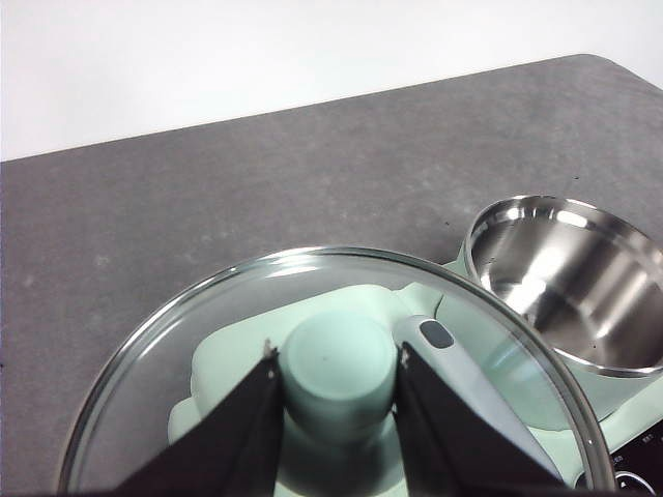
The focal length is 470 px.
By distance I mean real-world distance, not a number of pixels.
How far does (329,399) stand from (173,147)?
55.9cm

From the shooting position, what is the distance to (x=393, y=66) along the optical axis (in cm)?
73.1

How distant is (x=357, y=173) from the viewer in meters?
0.60

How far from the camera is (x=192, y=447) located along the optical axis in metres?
0.08

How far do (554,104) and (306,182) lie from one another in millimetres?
467

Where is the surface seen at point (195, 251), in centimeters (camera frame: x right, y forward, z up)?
(-14.8, 48.4, -0.2)

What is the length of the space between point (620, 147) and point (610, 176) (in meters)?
0.09

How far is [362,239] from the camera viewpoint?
20.49 inches

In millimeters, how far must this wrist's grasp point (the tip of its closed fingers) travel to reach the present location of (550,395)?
76

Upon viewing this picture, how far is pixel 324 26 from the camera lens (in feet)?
2.05

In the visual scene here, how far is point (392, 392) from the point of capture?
108 millimetres

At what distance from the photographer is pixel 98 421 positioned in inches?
5.56

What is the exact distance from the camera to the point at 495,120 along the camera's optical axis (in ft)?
2.37

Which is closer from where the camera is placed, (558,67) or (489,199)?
(489,199)

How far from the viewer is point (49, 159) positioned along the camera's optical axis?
0.56 metres

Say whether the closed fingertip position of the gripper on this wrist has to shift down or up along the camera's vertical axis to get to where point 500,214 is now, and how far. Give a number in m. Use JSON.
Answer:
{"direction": "up", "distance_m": 0.055}

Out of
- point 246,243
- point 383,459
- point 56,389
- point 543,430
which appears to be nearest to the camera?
point 383,459

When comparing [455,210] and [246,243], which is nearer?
[246,243]

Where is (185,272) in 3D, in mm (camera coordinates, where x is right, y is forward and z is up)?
(-151, 464, -23)

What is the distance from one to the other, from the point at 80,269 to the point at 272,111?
0.35 metres

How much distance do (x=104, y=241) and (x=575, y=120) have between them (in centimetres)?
69.4

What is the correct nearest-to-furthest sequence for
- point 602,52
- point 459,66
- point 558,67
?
point 459,66 < point 558,67 < point 602,52

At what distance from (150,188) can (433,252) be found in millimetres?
328

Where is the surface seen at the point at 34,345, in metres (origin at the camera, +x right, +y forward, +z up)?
(-0.254, 0.395, -0.081)

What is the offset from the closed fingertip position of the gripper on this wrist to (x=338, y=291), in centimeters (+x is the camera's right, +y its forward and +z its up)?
(-0.1, 7.0, 1.2)

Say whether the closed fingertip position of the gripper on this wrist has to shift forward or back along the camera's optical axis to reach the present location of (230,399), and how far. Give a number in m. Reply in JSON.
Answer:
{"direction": "back", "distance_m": 0.031}

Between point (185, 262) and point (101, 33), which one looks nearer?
point (185, 262)
